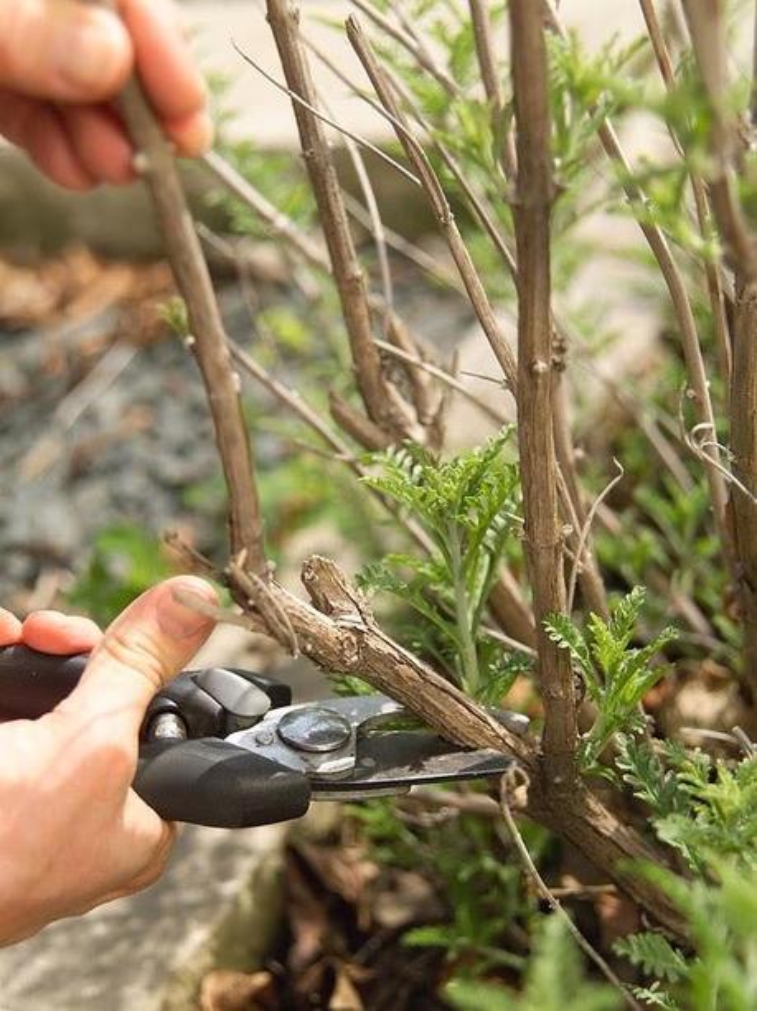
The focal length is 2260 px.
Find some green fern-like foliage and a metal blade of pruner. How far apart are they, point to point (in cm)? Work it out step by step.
Green fern-like foliage: pixel (456, 558), depth ≈ 60.8 cm
Metal blade of pruner: pixel (368, 747), depth ≈ 62.3 cm
Difference in the image plane ≈ 5.8 cm
Depth difference = 62.3 - 60.8 = 1.5 cm
Straight-line distance = √(difference in the image plane² + depth difference²) = √(5.8² + 1.5²) = 6.0 cm
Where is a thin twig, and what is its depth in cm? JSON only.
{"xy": [202, 329], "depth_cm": 54.4}
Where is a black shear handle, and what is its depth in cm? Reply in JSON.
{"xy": [218, 784], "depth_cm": 59.3}
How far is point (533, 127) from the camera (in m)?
0.50
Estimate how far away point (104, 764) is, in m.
0.57
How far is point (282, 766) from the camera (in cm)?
60.4
